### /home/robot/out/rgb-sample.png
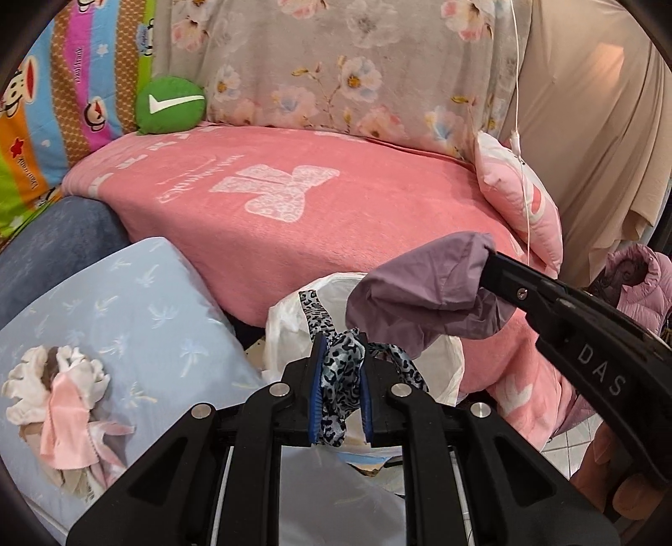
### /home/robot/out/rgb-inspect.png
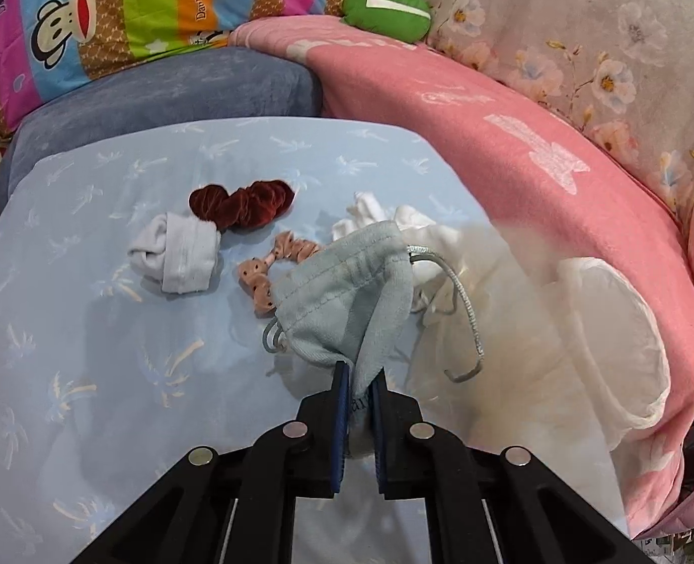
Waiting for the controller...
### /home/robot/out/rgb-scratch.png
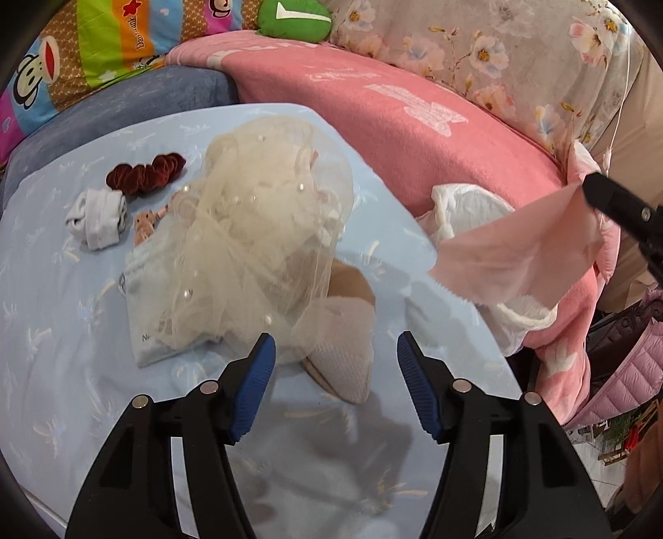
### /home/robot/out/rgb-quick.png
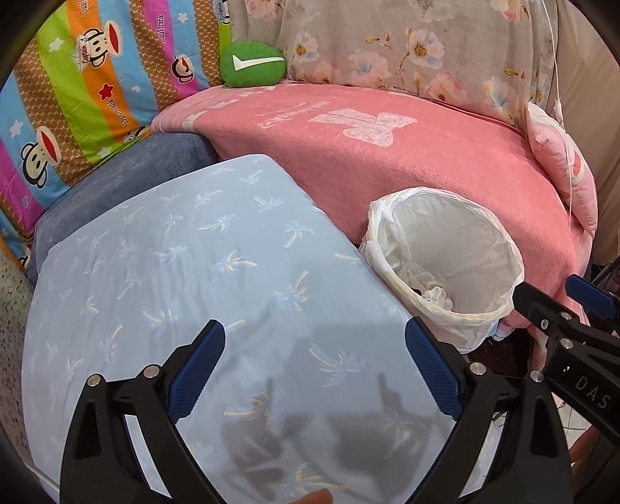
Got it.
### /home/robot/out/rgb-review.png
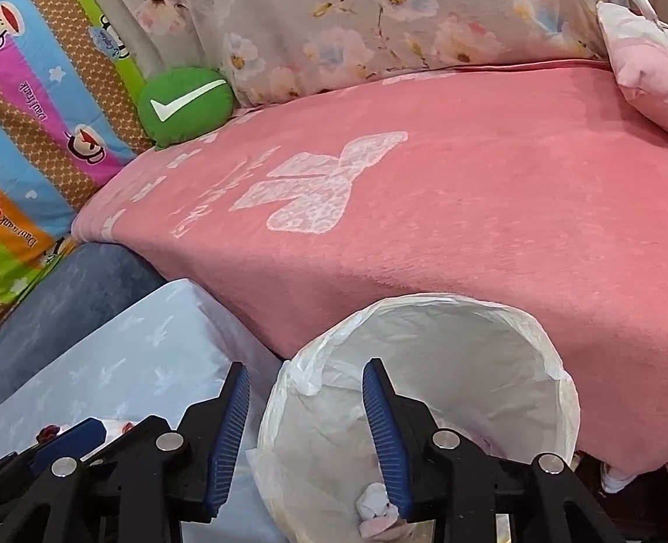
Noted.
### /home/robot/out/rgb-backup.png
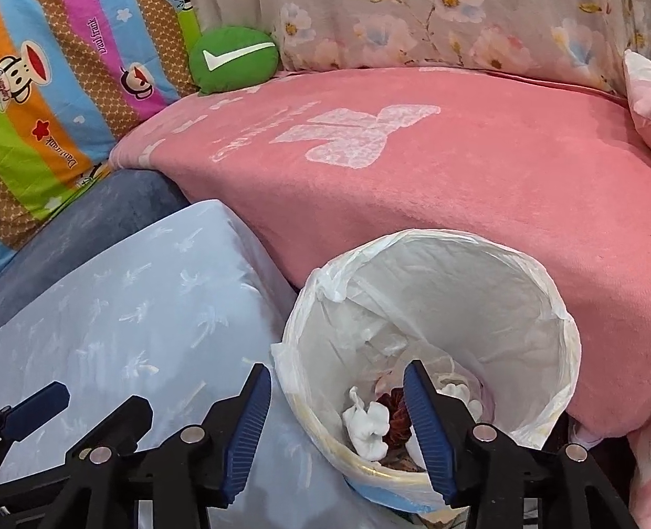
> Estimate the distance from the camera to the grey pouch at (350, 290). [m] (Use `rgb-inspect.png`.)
I'd estimate 0.131 m.
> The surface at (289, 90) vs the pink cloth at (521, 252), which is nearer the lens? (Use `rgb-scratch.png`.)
The pink cloth at (521, 252) is closest.
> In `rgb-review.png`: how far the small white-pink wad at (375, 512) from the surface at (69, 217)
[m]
~1.175 m
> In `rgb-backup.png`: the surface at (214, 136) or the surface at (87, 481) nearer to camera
Should be the surface at (87, 481).
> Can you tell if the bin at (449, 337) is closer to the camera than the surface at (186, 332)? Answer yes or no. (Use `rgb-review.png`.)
yes
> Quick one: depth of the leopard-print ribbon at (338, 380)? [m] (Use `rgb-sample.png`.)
Maybe 0.100 m.
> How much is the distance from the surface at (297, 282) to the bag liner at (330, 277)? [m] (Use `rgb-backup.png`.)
About 0.257 m.
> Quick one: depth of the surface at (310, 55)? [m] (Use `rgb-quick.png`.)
It's 0.845 m away.
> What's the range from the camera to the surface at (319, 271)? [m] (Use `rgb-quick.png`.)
Close to 0.271 m.
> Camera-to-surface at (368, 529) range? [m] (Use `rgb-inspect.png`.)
That's 0.136 m.
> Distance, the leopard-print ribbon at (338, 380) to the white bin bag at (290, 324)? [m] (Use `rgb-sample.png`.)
Somewhere around 0.209 m.
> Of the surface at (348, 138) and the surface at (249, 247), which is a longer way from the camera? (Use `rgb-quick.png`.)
The surface at (348, 138) is more distant.
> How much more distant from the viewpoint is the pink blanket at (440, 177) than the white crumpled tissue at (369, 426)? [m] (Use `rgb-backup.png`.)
That's about 0.050 m.
